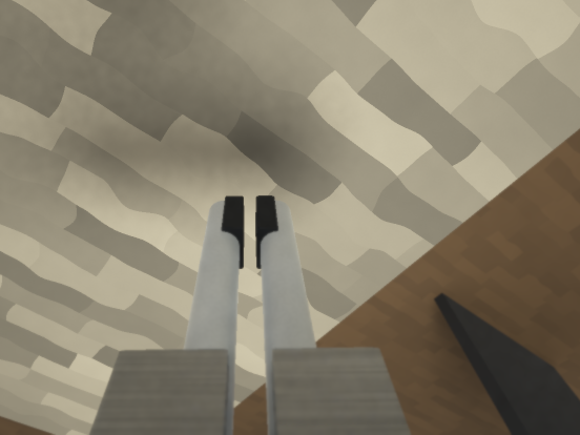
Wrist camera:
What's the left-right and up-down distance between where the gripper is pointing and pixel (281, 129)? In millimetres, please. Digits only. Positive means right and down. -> +16, -18
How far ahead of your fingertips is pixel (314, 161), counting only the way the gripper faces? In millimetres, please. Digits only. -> 53
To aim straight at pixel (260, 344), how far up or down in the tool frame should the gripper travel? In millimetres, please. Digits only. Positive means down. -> +151
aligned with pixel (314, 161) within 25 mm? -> Nope.
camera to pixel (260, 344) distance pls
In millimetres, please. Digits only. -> 264
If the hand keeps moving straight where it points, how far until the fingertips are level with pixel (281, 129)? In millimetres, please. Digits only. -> 53
